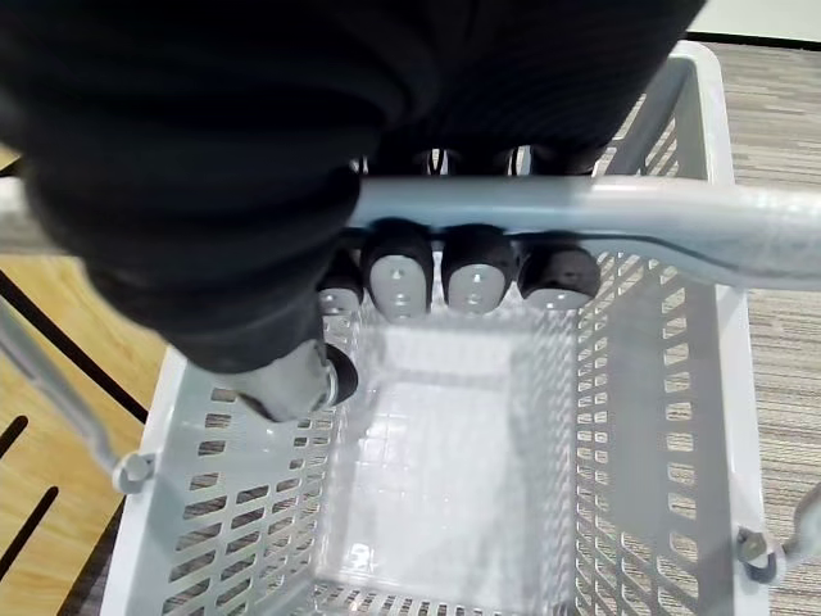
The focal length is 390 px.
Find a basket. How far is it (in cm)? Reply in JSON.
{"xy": [522, 461], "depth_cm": 32.7}
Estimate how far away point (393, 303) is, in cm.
9.4
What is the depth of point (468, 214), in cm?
8.1
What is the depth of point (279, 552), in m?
0.268
